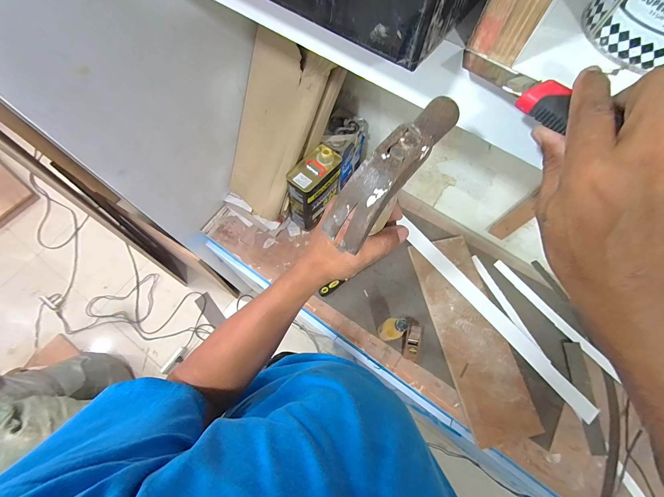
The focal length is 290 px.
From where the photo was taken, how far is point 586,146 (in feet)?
0.582

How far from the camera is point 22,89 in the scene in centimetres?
45.6

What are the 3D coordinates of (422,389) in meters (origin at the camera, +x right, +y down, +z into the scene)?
(0.269, 0.420, 0.864)

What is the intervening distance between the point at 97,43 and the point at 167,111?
0.182 m

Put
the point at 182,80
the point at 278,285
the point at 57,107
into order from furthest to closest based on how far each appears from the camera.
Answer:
the point at 182,80, the point at 57,107, the point at 278,285

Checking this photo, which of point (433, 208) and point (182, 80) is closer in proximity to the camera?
point (182, 80)

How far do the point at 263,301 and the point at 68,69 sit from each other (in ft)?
1.762

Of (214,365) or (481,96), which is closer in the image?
(481,96)

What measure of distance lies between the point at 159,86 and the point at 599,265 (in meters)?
0.777

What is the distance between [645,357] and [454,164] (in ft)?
2.547

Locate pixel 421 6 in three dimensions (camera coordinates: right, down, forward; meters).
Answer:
(0.056, -0.152, 0.182)

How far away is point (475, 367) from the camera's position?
87.0 centimetres

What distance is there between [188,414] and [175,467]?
10.9 cm

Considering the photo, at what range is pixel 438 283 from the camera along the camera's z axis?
960 mm

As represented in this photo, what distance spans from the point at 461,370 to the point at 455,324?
133 millimetres

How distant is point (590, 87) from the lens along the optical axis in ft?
0.626

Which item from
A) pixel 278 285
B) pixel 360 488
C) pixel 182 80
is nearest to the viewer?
pixel 360 488

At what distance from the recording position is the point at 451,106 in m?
0.210

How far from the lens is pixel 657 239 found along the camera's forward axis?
16.9cm

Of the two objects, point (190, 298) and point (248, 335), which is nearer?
point (248, 335)

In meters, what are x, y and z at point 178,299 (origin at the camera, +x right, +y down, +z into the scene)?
(-0.946, 0.312, 1.785)

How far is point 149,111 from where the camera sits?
64.2cm

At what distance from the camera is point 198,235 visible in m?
1.041
